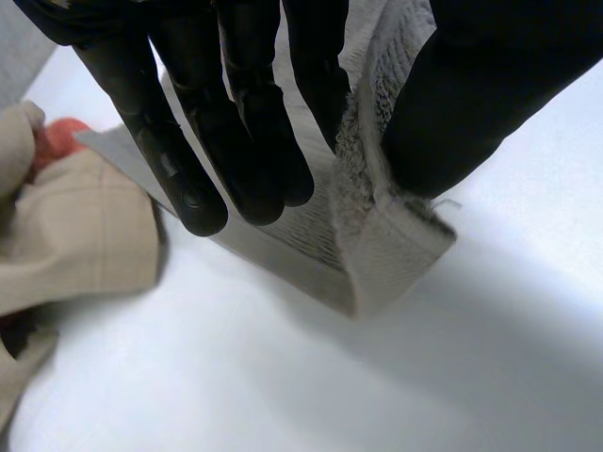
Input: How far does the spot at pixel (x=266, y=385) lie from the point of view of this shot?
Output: 19.7 cm
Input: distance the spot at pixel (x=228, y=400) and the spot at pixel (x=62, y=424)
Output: 13.5 cm
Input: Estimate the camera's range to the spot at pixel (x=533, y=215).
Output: 17.4 cm
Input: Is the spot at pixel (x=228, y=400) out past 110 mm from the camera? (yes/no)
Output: yes
